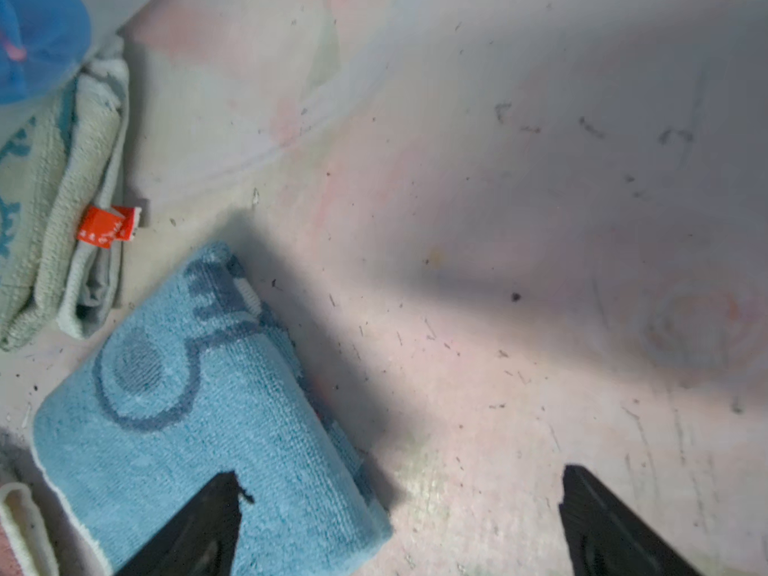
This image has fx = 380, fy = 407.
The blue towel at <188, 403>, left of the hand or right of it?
left

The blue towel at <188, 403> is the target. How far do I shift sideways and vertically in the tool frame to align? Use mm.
82 millimetres to the left, 24 millimetres down

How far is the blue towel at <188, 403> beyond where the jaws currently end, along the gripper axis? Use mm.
~50 millimetres

